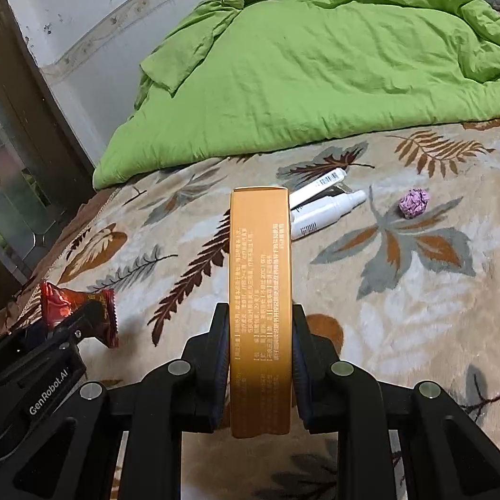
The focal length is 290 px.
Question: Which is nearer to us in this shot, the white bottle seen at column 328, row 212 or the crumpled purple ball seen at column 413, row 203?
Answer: Should be the crumpled purple ball.

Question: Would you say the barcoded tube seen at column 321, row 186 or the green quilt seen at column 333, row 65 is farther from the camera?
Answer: That would be the green quilt.

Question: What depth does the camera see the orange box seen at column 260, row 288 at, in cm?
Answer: It's 10.6cm away.

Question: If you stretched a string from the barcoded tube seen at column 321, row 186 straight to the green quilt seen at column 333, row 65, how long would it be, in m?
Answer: Roughly 0.349m.

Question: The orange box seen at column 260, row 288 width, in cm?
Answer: Roughly 2.3cm.

